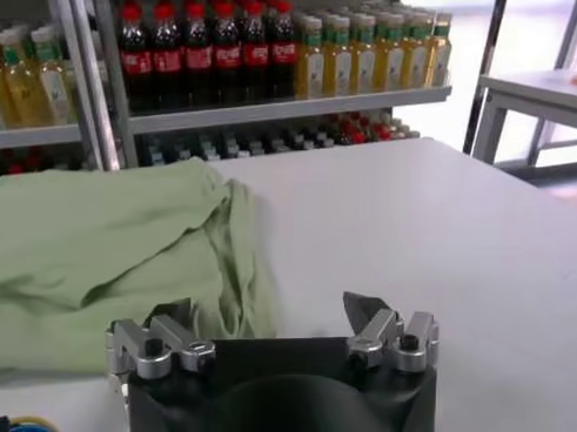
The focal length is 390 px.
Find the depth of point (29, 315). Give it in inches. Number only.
9.5
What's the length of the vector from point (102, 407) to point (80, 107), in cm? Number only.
74.0
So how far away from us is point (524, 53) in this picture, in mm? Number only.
1890
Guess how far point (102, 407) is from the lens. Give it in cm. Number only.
18.8
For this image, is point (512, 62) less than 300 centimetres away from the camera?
yes
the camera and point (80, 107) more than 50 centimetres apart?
yes
